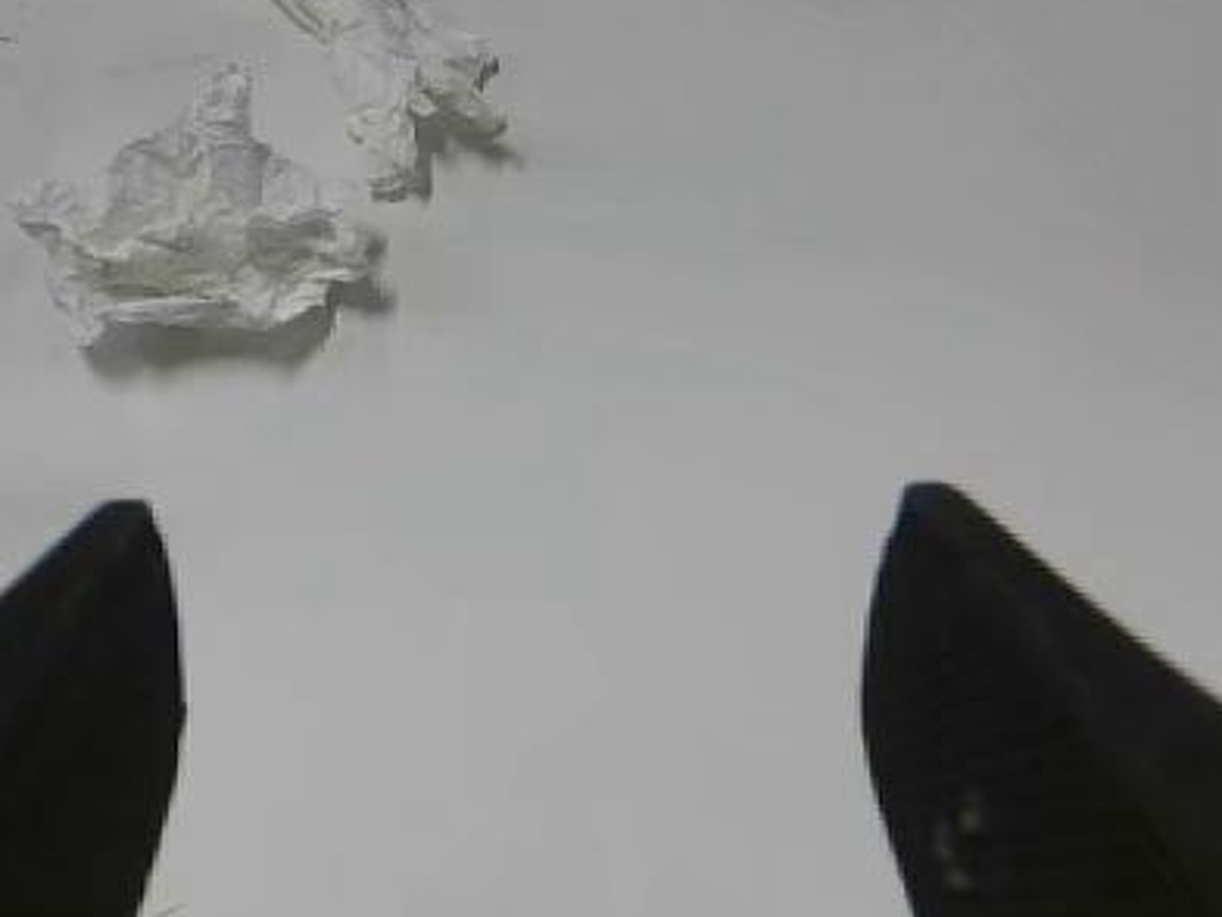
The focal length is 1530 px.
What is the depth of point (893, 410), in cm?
36.6
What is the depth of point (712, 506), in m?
0.348
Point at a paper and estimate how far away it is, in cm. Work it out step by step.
Position in the image: (213, 235)
Opposite edges: (69, 316), (304, 169)
Span in the image = sqrt((304 - 69)**2 + (316 - 169)**2) = 277 px
True span ~ 7.0 cm
Distance from the camera = focal length * true span / span in the image = 1530 * 7.0 / 277 = 38.7 cm
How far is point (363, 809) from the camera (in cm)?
30.5
